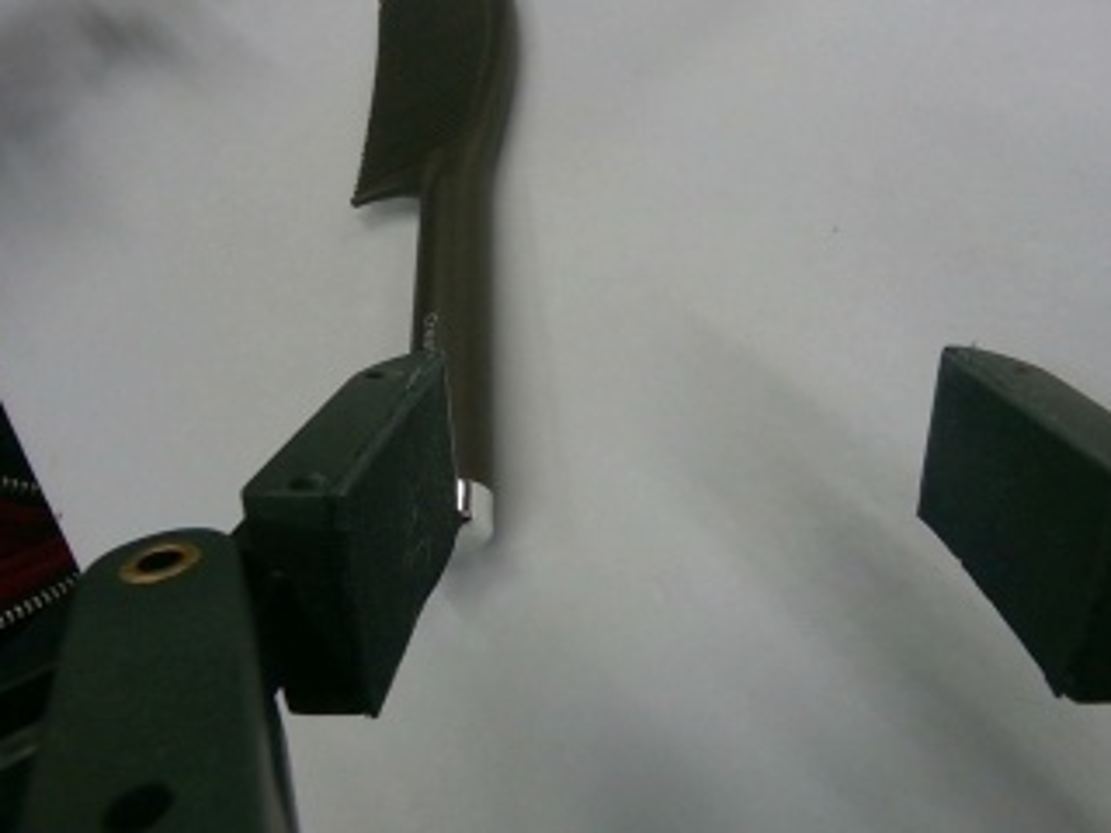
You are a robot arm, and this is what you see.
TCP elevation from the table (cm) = 3.9
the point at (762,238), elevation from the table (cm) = 0.0
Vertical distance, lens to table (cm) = 14.1
